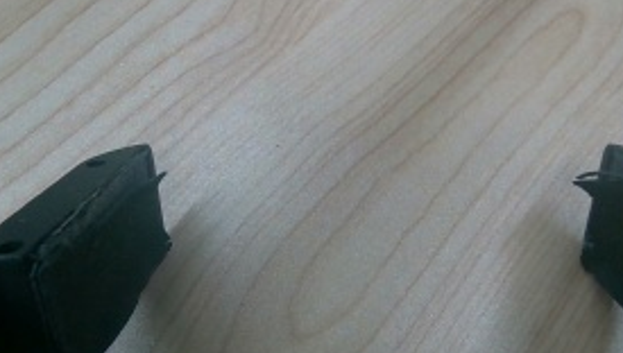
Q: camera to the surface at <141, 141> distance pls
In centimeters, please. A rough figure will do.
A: 11
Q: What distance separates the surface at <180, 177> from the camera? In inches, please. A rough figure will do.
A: 4
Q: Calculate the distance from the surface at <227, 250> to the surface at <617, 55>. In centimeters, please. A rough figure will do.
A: 10
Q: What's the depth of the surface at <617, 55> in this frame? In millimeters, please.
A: 115
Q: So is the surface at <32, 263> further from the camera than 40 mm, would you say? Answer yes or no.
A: Yes
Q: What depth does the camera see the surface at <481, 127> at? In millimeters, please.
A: 108
